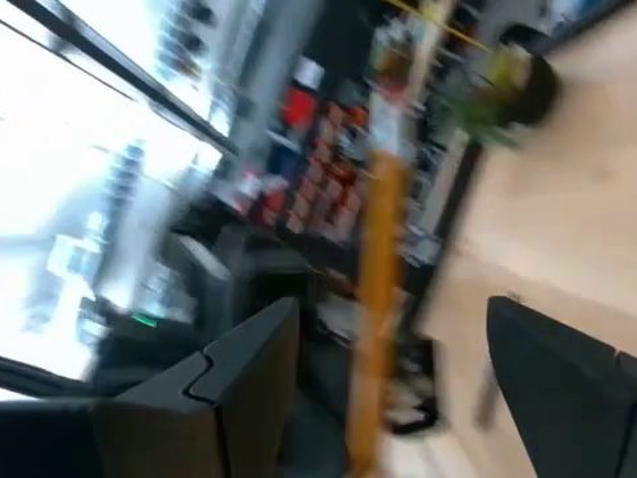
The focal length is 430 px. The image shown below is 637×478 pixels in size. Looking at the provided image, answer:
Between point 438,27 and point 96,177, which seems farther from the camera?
point 96,177

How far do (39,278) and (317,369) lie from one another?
415.8 cm

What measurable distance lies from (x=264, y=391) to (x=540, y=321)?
5.7cm

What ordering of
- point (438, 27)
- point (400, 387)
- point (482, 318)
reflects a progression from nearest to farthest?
point (400, 387)
point (482, 318)
point (438, 27)

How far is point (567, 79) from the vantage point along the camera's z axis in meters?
0.50

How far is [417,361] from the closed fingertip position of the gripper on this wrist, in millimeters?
164

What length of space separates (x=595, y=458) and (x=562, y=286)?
1.184 feet

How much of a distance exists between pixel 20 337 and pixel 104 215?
1.20m

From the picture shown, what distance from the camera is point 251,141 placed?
4824 mm

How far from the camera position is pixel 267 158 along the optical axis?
4.53 m

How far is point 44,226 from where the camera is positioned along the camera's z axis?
3.54 meters

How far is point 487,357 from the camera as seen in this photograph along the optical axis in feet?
1.51

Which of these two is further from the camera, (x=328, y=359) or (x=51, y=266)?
(x=51, y=266)

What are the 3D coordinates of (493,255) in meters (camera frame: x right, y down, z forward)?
(0.221, 0.021, 0.528)

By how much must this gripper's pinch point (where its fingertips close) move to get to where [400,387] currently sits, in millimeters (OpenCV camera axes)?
(30, 68, 141)

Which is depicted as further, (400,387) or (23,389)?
(23,389)

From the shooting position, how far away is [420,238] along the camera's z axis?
0.73m

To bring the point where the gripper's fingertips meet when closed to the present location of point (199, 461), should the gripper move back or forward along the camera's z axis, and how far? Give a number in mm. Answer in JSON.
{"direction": "back", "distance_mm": 54}

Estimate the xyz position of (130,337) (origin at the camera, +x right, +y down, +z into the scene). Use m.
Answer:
(-0.117, 0.062, 0.278)

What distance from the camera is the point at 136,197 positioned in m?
4.23

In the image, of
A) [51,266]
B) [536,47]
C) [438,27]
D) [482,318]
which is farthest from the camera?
[51,266]

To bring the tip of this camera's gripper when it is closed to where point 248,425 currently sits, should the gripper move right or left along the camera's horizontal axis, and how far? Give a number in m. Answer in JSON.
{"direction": "left", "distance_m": 0.030}

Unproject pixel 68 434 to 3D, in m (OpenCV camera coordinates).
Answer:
(-0.021, 0.016, 0.037)

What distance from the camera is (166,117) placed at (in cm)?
333.2

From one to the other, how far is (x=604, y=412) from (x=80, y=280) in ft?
14.68

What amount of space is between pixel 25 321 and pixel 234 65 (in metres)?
3.11

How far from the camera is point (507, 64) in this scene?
50.9 cm
